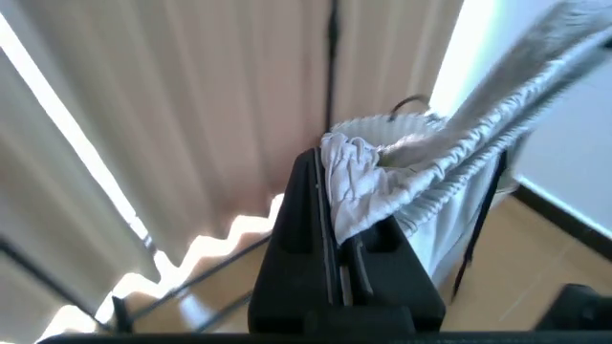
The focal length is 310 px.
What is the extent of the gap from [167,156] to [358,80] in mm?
692

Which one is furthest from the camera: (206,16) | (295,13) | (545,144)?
(545,144)

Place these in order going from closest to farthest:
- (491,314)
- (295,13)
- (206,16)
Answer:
(206,16)
(295,13)
(491,314)

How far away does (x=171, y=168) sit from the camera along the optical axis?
0.903 meters

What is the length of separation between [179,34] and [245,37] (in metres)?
0.160

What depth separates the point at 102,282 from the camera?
3.376 ft

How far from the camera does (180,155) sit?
2.892 ft

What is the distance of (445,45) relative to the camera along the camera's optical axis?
1.322 metres

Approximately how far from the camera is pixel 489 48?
127.2cm

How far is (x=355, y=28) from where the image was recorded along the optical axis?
0.977 meters

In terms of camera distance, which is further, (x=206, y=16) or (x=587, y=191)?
(x=587, y=191)

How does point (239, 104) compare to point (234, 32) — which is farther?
point (239, 104)

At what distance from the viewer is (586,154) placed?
114.4 cm

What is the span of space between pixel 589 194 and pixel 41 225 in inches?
70.54

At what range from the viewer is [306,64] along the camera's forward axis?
3.133 feet

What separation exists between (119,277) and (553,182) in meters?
1.708

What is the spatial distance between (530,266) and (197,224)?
4.027 ft

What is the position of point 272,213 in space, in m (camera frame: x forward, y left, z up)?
(1.295, 0.122, -0.175)

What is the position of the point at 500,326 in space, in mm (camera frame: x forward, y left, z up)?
(1008, -645, -506)

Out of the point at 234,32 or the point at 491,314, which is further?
the point at 491,314

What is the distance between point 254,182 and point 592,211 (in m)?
1.290

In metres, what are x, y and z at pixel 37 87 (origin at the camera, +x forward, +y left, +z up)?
(0.596, 0.500, 0.158)

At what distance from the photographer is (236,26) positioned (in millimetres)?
752
